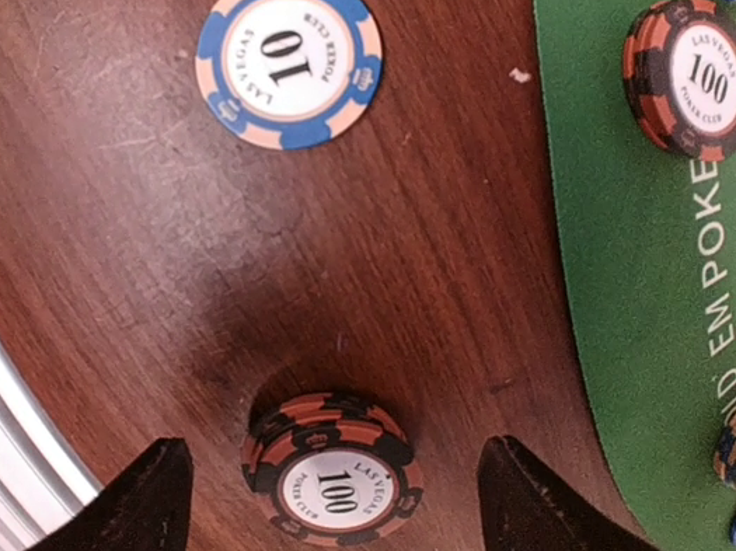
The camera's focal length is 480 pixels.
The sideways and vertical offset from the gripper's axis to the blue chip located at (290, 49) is 10 millimetres left and 80 millimetres up.
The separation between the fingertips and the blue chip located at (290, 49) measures 89 millimetres.
